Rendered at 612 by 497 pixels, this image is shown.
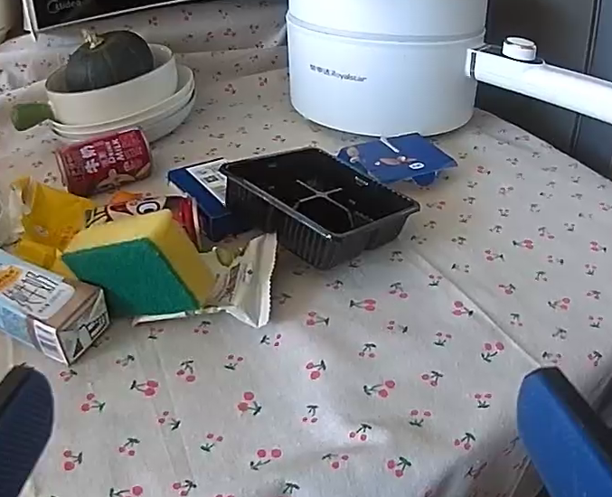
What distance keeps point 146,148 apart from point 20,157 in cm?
17.8

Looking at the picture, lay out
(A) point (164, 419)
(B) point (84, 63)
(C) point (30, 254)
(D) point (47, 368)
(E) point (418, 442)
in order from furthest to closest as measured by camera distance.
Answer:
(B) point (84, 63), (C) point (30, 254), (D) point (47, 368), (A) point (164, 419), (E) point (418, 442)

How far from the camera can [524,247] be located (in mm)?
422

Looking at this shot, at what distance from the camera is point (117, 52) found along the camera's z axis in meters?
0.540

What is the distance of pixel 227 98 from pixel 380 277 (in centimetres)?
37.6

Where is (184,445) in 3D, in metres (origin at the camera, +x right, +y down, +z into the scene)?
(-0.067, 0.111, 0.293)

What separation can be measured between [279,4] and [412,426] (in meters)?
0.612

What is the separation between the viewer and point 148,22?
63.8 centimetres

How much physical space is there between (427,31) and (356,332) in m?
0.308

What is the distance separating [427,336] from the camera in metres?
0.342

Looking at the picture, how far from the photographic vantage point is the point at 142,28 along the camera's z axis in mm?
637

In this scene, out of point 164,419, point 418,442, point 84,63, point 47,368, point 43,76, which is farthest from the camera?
point 43,76

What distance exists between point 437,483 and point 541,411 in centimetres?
19.0

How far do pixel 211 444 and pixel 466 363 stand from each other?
15.7cm

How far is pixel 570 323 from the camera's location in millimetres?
347

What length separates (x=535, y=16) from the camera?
0.656 metres

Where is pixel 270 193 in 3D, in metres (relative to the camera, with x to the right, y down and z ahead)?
(-0.025, -0.039, 0.398)

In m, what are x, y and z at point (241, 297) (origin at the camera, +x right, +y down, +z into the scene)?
(-0.041, 0.032, 0.354)

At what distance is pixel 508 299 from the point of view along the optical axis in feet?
1.211

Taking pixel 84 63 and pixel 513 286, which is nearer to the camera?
pixel 513 286

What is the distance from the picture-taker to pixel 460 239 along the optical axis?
0.433m

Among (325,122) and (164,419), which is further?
(325,122)
